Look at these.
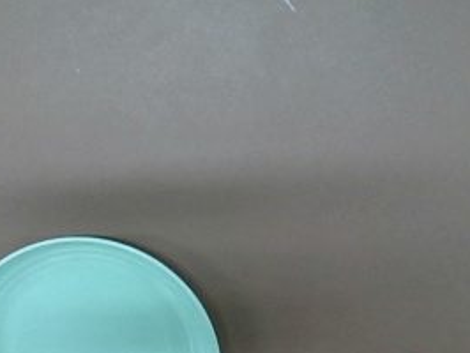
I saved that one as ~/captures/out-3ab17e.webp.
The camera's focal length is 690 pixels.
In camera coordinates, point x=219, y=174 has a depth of 49.1 cm.
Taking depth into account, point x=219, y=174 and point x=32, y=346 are 19.0 cm apart.
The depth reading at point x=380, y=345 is 50.9 cm.
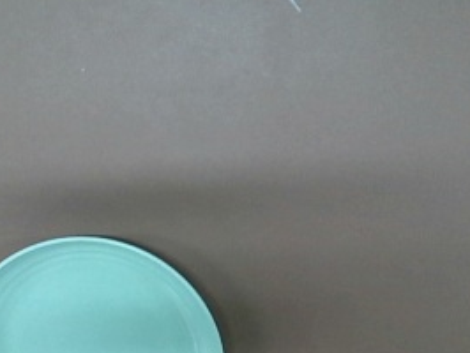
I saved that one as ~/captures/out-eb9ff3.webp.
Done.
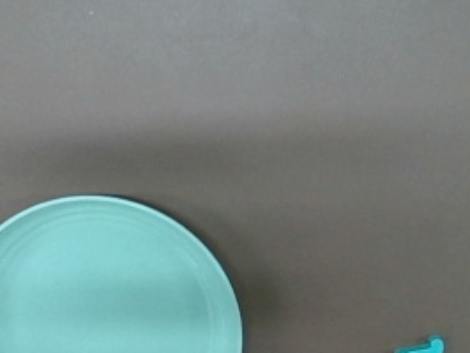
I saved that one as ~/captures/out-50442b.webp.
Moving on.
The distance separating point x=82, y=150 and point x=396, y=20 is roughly 21.6 cm.
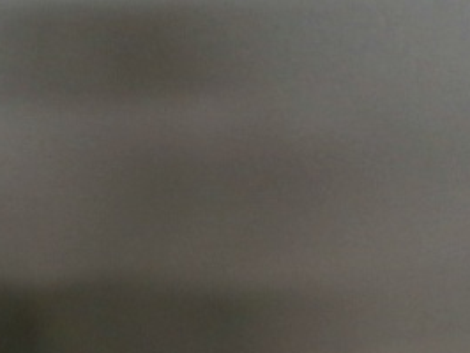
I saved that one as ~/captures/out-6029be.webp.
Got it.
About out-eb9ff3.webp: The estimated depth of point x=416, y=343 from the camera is 51.0 cm.
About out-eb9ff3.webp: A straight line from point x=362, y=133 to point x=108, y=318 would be 22.4 cm long.
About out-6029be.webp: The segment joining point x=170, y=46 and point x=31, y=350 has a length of 12.2 cm.
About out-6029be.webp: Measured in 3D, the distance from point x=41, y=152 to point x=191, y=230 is 5.9 cm.
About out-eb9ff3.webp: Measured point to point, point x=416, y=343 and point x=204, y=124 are 22.3 cm apart.
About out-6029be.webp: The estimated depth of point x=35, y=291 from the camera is 24.0 cm.
